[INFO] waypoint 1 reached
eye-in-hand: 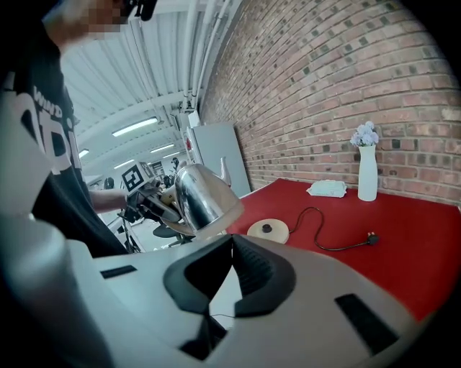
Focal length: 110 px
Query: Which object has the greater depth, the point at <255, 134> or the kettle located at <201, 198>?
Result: The point at <255, 134>
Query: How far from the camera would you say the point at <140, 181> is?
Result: 210 mm
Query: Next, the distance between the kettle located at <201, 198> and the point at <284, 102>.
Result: 844 mm
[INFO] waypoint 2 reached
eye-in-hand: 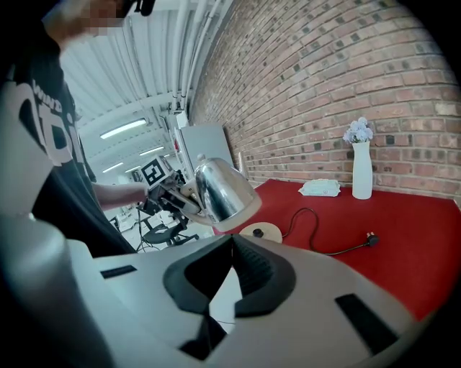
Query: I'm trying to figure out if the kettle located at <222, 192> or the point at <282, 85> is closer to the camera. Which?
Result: The kettle located at <222, 192>
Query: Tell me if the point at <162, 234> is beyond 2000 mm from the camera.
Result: No
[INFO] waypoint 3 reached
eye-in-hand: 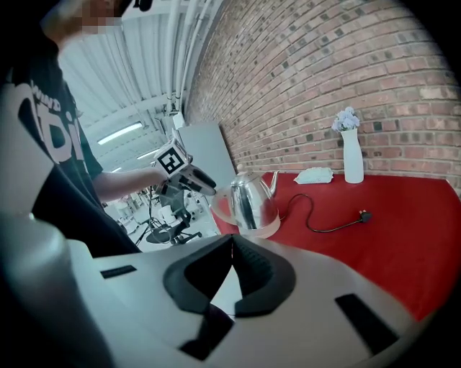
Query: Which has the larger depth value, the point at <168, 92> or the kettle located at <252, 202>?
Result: The point at <168, 92>
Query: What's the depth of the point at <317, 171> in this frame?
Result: 499 mm
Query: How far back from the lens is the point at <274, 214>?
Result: 327 mm
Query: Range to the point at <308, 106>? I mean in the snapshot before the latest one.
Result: 458 mm
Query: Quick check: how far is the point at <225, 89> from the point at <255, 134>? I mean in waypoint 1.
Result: 876 mm
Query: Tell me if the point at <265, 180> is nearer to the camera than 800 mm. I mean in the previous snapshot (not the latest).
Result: No
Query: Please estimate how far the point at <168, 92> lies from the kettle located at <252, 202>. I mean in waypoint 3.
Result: 2484 mm
